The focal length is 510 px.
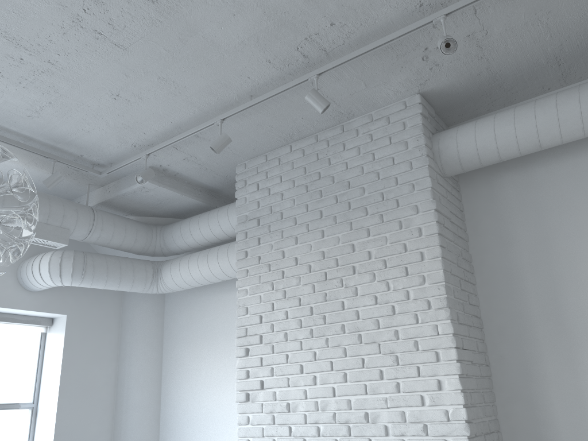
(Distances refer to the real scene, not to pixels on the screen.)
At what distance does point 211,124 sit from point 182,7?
3.42 ft

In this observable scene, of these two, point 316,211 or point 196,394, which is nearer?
point 316,211

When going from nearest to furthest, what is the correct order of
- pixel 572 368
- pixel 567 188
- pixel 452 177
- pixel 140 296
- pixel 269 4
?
pixel 269 4, pixel 572 368, pixel 567 188, pixel 452 177, pixel 140 296

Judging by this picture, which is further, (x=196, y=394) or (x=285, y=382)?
(x=196, y=394)

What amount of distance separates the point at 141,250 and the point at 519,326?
329cm

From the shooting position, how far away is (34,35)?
9.05ft

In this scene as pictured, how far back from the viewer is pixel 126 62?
2999mm

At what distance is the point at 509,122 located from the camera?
311cm

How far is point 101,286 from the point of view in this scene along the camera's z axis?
4501 millimetres

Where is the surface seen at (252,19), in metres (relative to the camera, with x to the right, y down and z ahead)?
(-0.22, -1.07, 2.72)

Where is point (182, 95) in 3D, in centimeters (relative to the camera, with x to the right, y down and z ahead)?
(-73, -82, 334)

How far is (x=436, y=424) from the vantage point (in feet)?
9.25

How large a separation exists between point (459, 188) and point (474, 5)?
1365 millimetres

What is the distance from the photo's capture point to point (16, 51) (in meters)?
2.87

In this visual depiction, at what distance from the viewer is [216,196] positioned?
4.90 metres

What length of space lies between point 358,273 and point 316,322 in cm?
45

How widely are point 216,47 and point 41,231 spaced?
2.19 m

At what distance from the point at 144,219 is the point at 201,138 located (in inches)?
59.3

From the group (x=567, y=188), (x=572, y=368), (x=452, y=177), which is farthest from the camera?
(x=452, y=177)

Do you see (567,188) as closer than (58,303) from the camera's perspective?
Yes

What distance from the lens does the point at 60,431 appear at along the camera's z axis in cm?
445

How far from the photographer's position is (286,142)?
13.1ft

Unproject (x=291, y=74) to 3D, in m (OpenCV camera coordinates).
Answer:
(-0.01, -0.91, 3.18)
